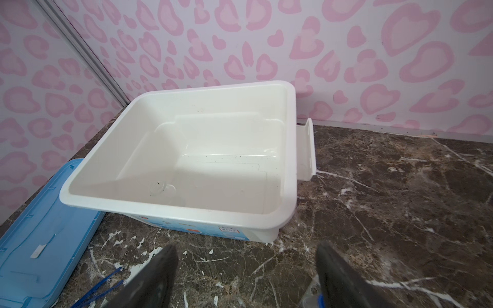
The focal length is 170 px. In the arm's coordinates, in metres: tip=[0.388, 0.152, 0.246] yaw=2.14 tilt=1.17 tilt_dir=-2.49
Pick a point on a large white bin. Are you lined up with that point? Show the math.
Large white bin: pixel (190, 166)
Going straight down, the gripper lands at: (273, 289)
Gap right in the picture: about -0.185 m
Gap up in the picture: about 0.245 m
Picture right, in the arm's axes = (cos(yaw), sin(yaw)) = (cos(2.14), sin(2.14)) = (-0.539, 0.842)
Picture up, in the arm's axes = (-sin(yaw), cos(yaw)) = (-0.842, -0.539)
Move = gap right * picture right + gap up * picture up = -0.185 * (-0.539, 0.842) + 0.245 * (-0.842, -0.539) = (-0.107, -0.288) m
Goal = tip + move = (0.388, 0.152) + (-0.107, -0.288) = (0.281, -0.136) m
Length of the move = sqrt((-0.107)^2 + (-0.288)^2) = 0.307 m
Lined up (within 0.02 m)? 0.307 >= 0.02, so no
